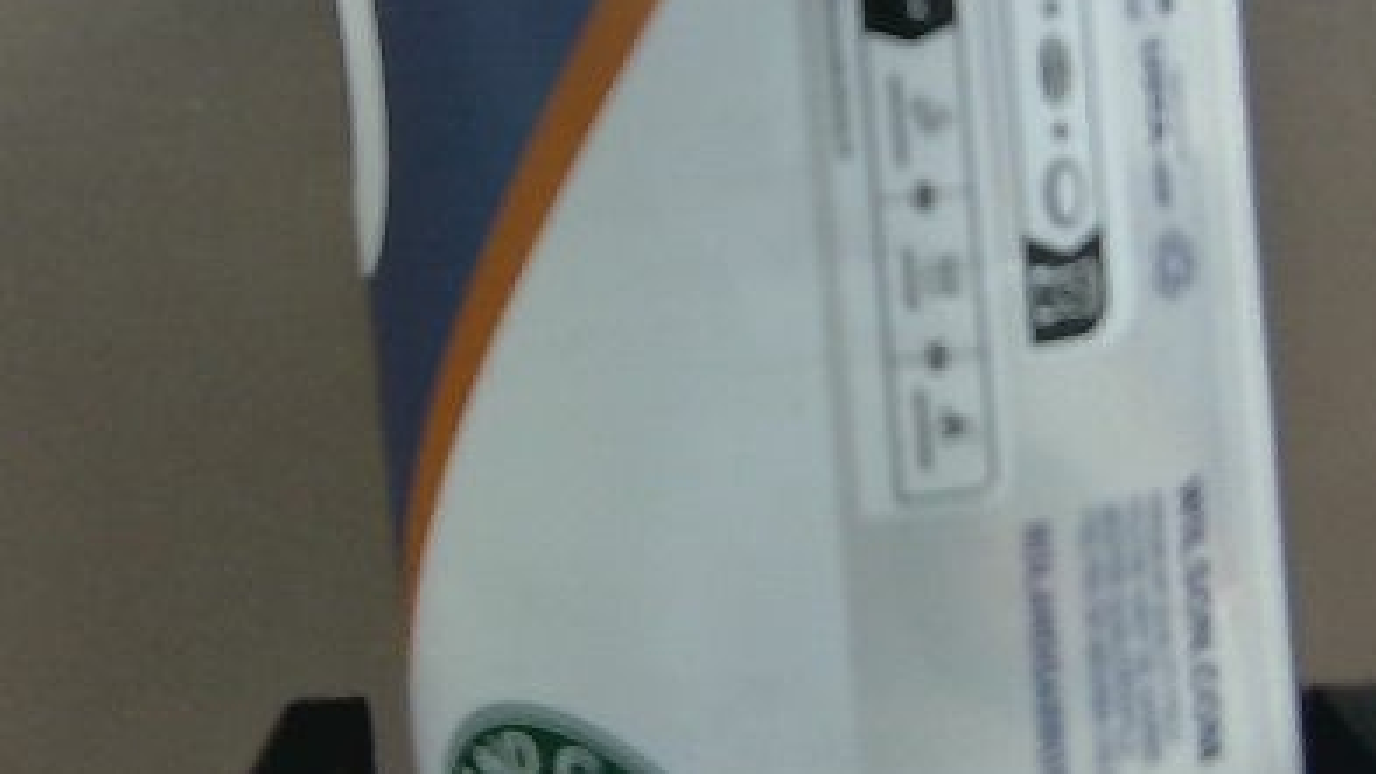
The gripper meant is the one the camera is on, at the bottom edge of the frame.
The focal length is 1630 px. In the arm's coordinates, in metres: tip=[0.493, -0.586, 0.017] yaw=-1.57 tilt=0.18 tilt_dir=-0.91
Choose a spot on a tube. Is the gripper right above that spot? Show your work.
Tube: pixel (807, 190)
Spot straight below the gripper: (794, 682)
Gap right in the picture ≈ -0.012 m
Gap up in the picture ≈ 0.055 m
Picture right, in the arm's axes = (cos(yaw), sin(yaw)) = (cos(-1.57), sin(-1.57)) = (0.001, -1.000)
Picture up, in the arm's axes = (-sin(yaw), cos(yaw)) = (1.000, 0.001)
Move = gap right * picture right + gap up * picture up = -0.012 * (0.001, -1.000) + 0.055 * (1.000, 0.001) = (0.055, 0.012) m
Target = tip + move = (0.493, -0.586) + (0.055, 0.012) = (0.548, -0.574) m
Length of the move = sqrt(0.055^2 + 0.012^2) = 0.056 m
Lined up (within 0.02 m)? 0.056 >= 0.02, so no
